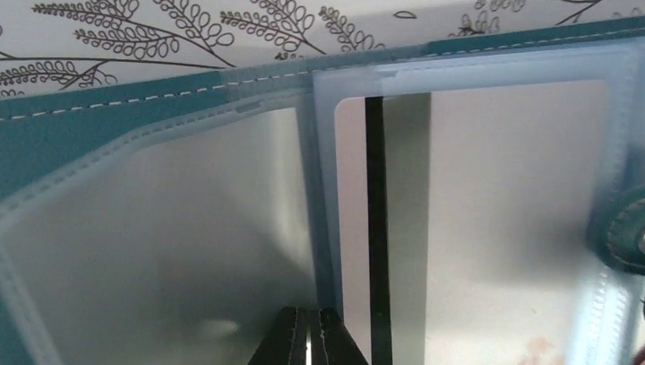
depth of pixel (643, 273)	8.7 centimetres
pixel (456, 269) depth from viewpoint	9.0 centimetres
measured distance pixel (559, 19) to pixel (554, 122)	2.9 centimetres
